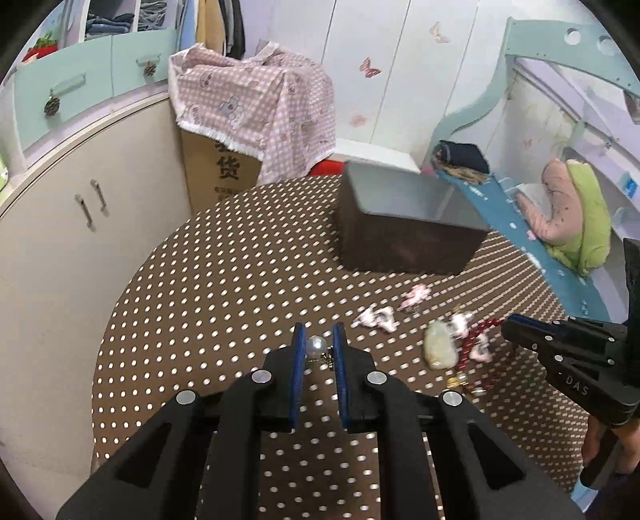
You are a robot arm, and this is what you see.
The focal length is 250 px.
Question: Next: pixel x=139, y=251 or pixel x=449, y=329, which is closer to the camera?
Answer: Pixel x=449, y=329

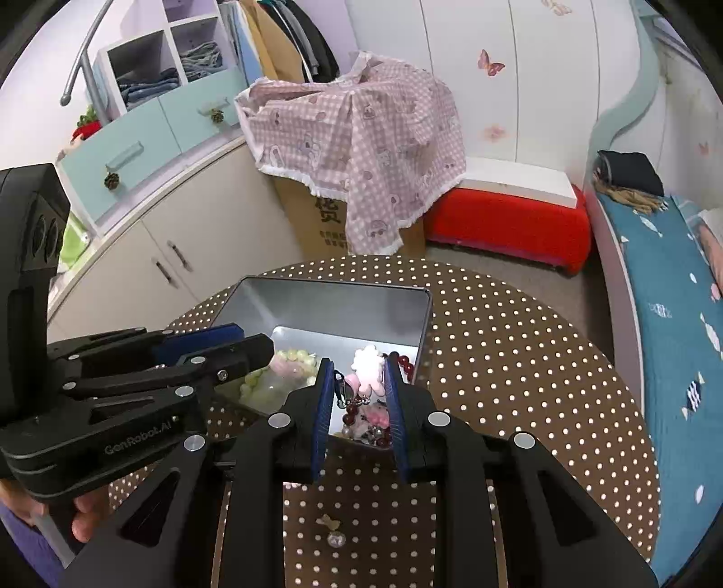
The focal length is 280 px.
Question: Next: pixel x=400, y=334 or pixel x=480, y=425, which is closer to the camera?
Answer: Pixel x=480, y=425

